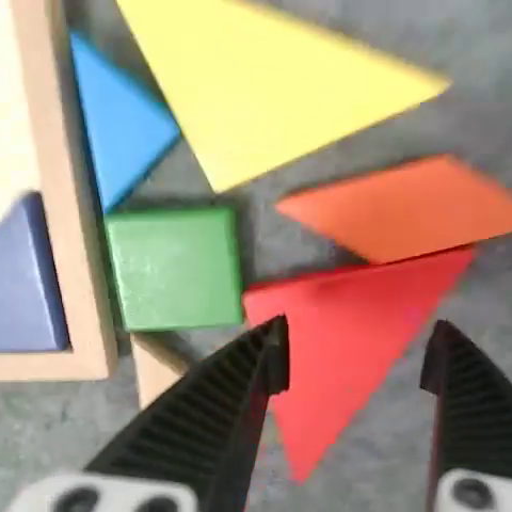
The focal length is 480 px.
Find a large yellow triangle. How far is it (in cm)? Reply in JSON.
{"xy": [266, 85], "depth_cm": 12.9}
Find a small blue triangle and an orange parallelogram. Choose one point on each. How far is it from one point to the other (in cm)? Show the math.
Small blue triangle: at (122, 122), depth ~ 13.3 cm
Orange parallelogram: at (414, 208), depth ~ 13.7 cm
Offset in the image plane ~ 8.4 cm
Depth offset = 13.7 - 13.3 = 0.4 cm
Distance = sqrt(offset in the image plane**2 + depth offset**2) = sqrt(8.4**2 + 0.4**2) = 8.4 cm
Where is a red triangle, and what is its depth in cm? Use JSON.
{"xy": [351, 341], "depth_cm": 14.8}
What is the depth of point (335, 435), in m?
0.156
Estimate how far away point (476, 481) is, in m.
0.073
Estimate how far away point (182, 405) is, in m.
0.092
